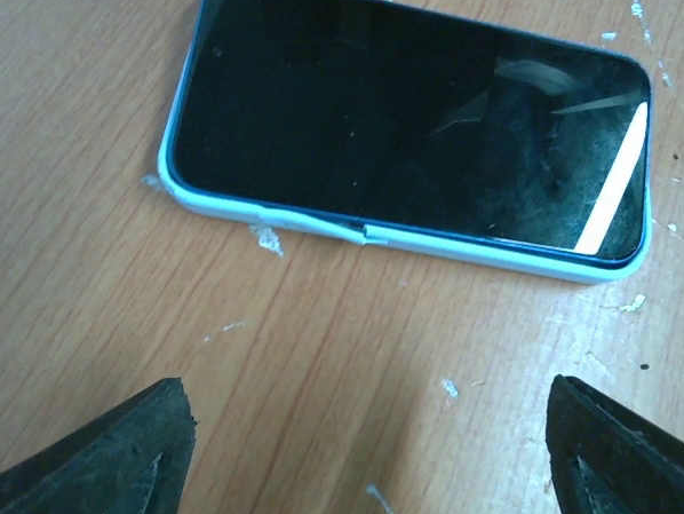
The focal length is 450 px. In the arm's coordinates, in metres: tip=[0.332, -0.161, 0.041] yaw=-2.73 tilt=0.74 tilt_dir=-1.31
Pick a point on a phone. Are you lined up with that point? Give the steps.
Phone: pixel (355, 118)
Where the gripper would land, going straight down: (353, 400)
Gap right in the picture ≈ -0.002 m
Gap up in the picture ≈ 0.081 m
Picture right, in the arm's axes = (cos(yaw), sin(yaw)) = (cos(-2.73), sin(-2.73)) = (-0.916, -0.400)
Picture up, in the arm's axes = (-sin(yaw), cos(yaw)) = (0.400, -0.916)
Move = gap right × picture right + gap up × picture up = -0.002 × (-0.916, -0.400) + 0.081 × (0.400, -0.916) = (0.034, -0.073) m
Target = tip + move = (0.332, -0.161) + (0.034, -0.073) = (0.366, -0.234) m
Length of the move = √(0.034² + (-0.073)²) = 0.081 m
Lined up (within 0.02 m)? 0.081 ≥ 0.02, so no
